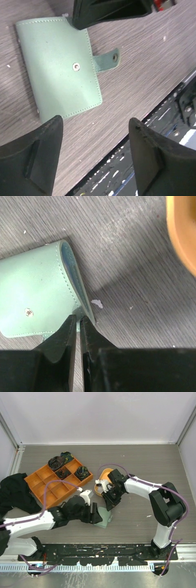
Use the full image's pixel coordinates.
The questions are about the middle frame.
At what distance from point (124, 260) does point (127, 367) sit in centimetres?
10.7

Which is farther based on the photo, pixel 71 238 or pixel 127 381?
pixel 71 238

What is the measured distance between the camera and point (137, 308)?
146mm

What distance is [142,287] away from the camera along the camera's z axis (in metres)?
0.14

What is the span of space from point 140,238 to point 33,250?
7.6 centimetres

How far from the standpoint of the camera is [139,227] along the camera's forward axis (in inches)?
4.73

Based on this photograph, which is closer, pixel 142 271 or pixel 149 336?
pixel 142 271

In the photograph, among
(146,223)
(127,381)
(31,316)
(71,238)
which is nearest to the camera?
(127,381)

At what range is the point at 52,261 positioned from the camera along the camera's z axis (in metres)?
0.13

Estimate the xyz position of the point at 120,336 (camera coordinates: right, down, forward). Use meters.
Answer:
(0.019, 0.036, 0.164)

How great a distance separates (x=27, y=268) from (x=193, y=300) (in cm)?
11.7

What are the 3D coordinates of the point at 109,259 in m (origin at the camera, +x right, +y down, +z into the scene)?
(0.008, -0.024, 0.136)

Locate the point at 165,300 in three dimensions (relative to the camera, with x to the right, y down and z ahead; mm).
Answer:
(46, 5, 136)

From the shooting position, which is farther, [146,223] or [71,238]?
[71,238]

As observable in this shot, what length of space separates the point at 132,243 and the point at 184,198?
40mm

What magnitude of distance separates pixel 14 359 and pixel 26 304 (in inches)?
5.15

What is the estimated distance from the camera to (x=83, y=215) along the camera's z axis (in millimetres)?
128

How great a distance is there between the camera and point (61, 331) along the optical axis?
105mm

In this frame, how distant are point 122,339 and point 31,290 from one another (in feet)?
0.28

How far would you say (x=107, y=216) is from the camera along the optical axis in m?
0.12

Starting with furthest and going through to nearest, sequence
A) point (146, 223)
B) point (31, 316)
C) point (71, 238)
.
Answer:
point (31, 316) > point (71, 238) > point (146, 223)

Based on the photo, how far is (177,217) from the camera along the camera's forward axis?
0.253 ft

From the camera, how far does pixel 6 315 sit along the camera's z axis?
16.7 cm
